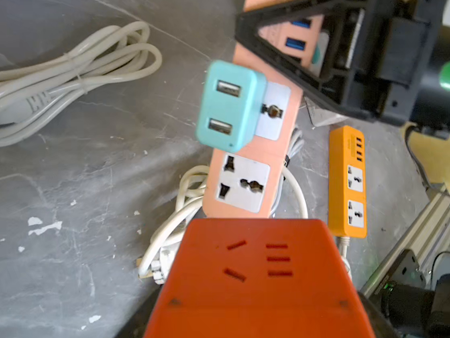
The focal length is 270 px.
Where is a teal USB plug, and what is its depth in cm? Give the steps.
Location: (236, 85)
Edges: (201, 101), (260, 113)
Size in pixels = √((260 − 201)² + (113 − 101)²) = 60 px
True size ≈ 3.3 cm
Depth = focal length × true size ÷ size in pixels = 270 × 3.3 ÷ 60 = 14.8 cm
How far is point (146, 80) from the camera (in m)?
0.308
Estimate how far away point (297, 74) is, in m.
0.147
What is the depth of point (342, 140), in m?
0.420
